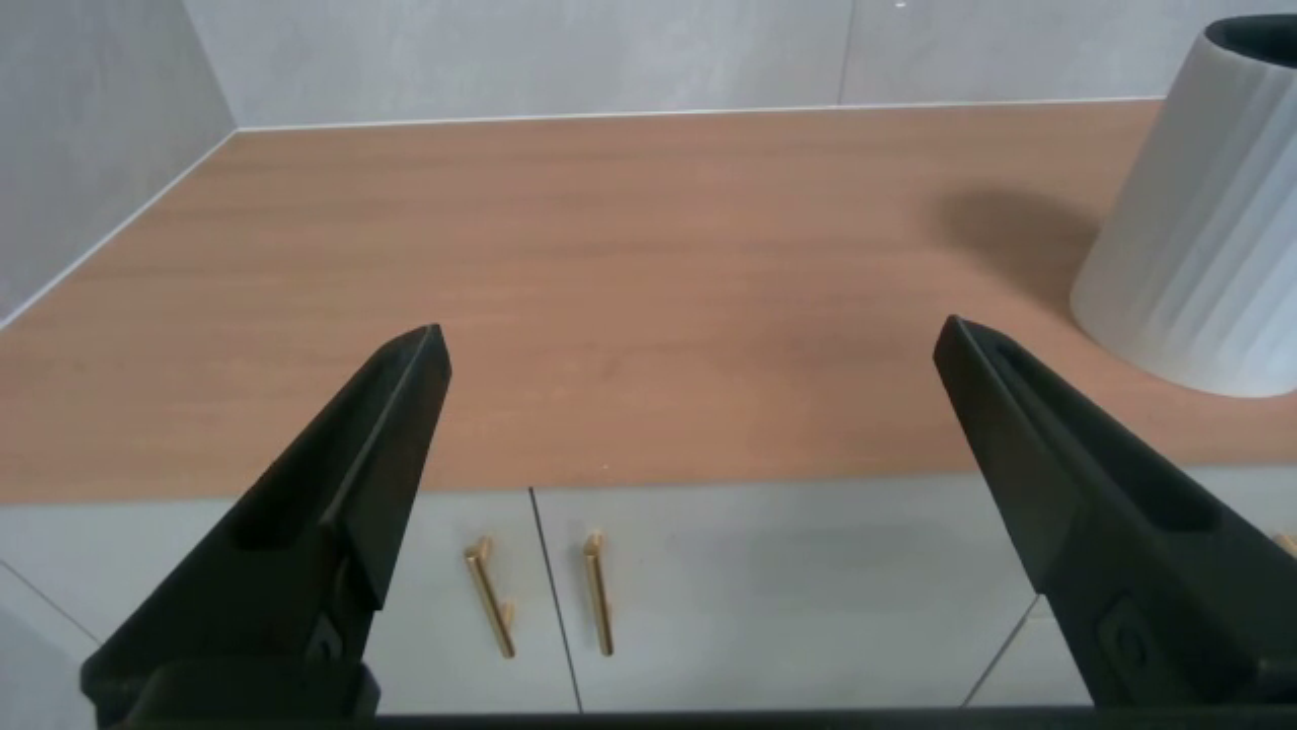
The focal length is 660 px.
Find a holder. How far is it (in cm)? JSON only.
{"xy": [1206, 224], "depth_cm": 39.4}
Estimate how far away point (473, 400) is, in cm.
44.6
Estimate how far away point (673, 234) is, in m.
0.616
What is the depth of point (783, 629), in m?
0.563
